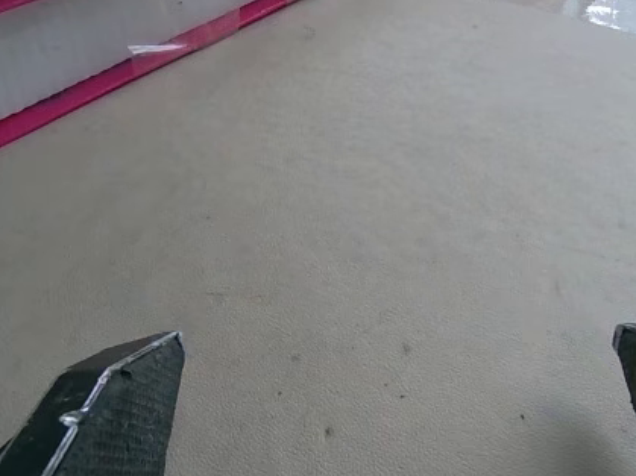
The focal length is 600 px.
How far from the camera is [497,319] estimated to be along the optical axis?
122 mm

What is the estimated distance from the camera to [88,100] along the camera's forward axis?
18.7 cm

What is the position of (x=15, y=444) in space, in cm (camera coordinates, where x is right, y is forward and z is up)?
(-3.2, 6.4, -2.2)

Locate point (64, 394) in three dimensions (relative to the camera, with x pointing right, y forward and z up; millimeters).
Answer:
(-30, 71, -19)

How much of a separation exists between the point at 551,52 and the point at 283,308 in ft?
0.514

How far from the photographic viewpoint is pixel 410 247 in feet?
0.454

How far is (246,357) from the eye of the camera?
11.5cm

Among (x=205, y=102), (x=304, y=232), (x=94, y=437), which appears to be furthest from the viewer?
(x=205, y=102)

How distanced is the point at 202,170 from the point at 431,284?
0.070 meters

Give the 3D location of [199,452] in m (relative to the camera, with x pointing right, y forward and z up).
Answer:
(-0.020, 0.100, -0.037)

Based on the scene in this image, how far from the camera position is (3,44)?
0.164 meters

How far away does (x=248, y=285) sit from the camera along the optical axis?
0.130 metres

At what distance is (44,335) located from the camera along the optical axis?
0.388ft

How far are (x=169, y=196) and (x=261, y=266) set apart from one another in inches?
1.40

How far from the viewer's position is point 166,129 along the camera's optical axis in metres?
0.179

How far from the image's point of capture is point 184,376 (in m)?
0.112

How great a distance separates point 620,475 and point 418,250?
0.063 metres

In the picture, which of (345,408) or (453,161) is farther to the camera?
(453,161)

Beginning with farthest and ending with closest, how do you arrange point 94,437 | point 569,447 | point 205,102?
1. point 205,102
2. point 569,447
3. point 94,437

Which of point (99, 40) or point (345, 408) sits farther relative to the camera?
point (99, 40)

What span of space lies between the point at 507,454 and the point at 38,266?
105mm

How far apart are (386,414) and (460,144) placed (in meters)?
0.092
